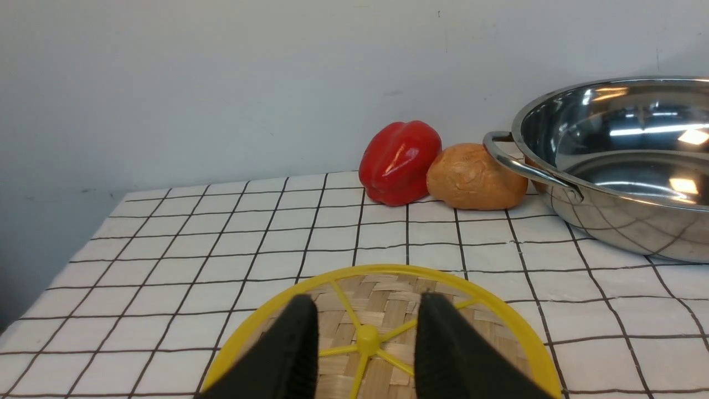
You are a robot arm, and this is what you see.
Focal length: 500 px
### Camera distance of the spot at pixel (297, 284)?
It's roughly 42.1 centimetres from the lens.

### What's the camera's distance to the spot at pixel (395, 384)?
It's roughly 30.0 centimetres from the lens.

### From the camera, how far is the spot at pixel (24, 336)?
It's about 40.6 centimetres away.

